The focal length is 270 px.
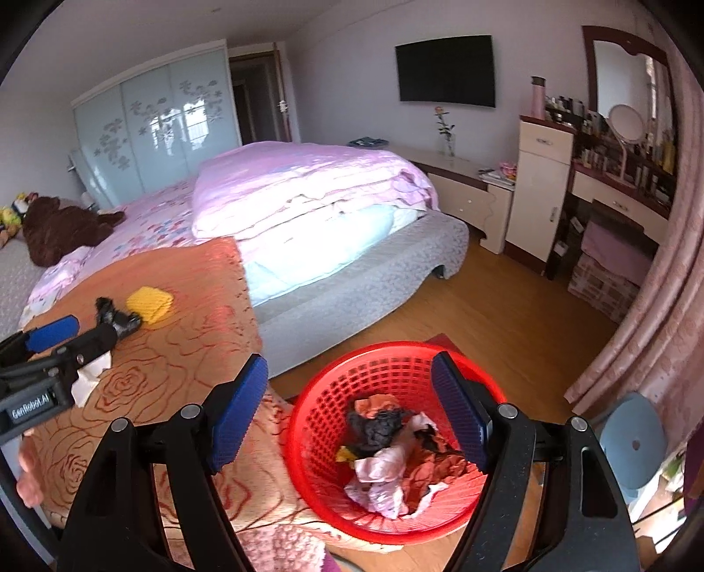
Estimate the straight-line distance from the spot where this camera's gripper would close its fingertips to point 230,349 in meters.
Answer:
0.160

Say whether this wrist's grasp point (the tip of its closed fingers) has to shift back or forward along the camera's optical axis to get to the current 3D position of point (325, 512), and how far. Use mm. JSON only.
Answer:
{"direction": "forward", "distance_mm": 26}

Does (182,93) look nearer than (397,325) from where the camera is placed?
No

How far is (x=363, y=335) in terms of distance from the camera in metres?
1.022

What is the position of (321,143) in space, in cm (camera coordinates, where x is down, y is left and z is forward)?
(-203.3, 38.5, 337.2)

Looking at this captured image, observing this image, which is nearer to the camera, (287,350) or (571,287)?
(287,350)

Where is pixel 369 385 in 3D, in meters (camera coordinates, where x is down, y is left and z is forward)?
(0.112, -0.024, 0.302)

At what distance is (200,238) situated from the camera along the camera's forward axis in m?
0.673

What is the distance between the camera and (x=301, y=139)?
12.511 ft

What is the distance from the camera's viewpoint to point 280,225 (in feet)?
2.544

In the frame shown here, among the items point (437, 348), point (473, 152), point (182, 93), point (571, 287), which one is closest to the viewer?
point (437, 348)

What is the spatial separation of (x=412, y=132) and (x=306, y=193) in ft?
5.721

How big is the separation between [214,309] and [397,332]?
2.694 ft

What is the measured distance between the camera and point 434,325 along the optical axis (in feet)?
3.354

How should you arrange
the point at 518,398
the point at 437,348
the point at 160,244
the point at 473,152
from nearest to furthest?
the point at 437,348 → the point at 518,398 → the point at 160,244 → the point at 473,152

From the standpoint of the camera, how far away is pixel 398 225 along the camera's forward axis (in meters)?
1.022

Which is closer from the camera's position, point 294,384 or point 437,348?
point 437,348

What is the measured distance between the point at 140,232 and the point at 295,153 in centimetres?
84.6

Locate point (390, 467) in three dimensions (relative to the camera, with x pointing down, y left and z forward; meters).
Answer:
(0.195, -0.045, 0.249)

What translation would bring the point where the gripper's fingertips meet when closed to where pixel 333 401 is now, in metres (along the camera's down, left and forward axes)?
(0.085, 0.018, 0.148)

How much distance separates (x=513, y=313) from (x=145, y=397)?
1221 mm

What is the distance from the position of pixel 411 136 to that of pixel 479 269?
1449mm

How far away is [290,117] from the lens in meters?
3.554

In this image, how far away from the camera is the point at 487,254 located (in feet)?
4.513

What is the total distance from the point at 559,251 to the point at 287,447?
1.441 metres

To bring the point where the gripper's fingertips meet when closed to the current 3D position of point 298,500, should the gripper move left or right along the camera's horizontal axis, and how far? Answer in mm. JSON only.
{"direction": "left", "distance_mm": 39}

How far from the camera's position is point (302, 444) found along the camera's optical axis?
216 mm
